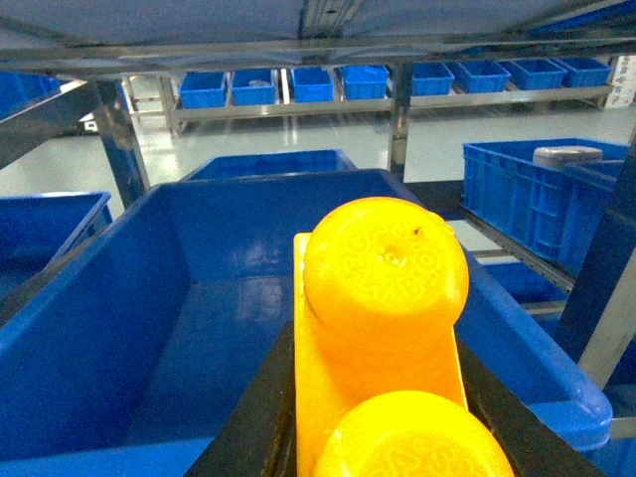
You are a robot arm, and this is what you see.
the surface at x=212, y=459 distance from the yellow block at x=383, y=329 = 1.3 inches
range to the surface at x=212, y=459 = 2.4 inches
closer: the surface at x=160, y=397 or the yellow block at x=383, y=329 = the yellow block at x=383, y=329
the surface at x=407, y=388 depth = 2.8 inches
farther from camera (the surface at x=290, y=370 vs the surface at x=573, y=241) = the surface at x=573, y=241
